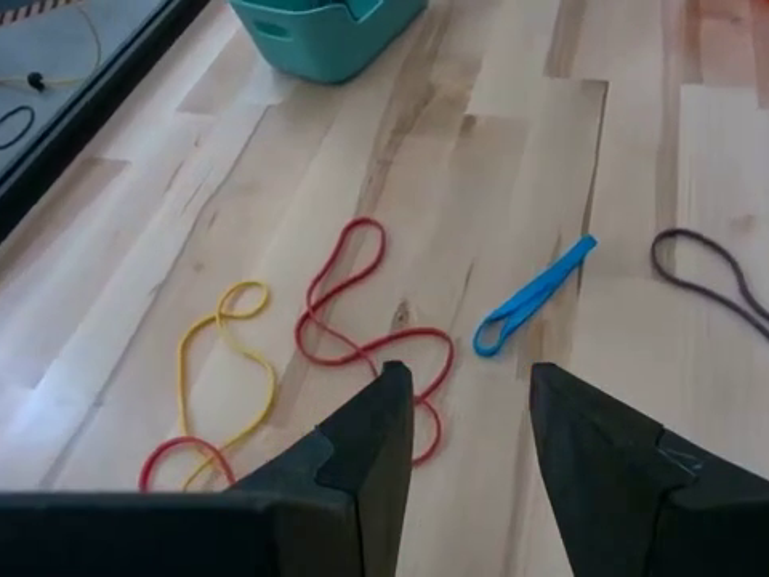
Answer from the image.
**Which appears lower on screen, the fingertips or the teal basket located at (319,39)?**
The fingertips.

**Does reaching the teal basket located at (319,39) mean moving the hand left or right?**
Left.

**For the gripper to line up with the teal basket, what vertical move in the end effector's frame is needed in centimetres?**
9.7cm up.

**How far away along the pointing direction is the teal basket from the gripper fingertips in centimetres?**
28.0cm.

